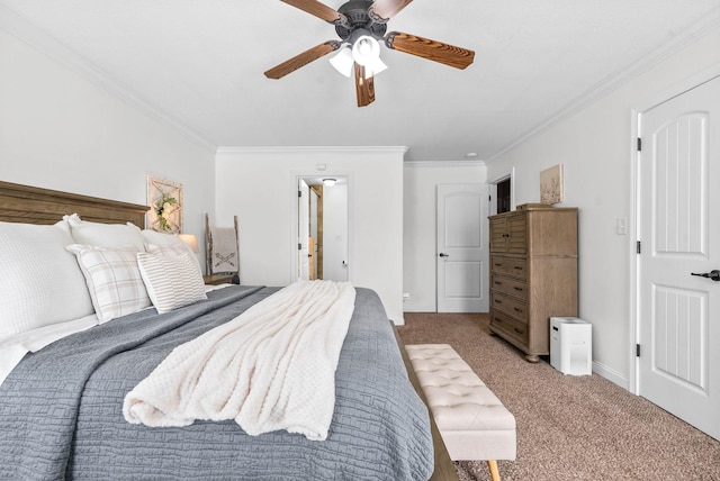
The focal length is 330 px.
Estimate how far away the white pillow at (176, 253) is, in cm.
207.0
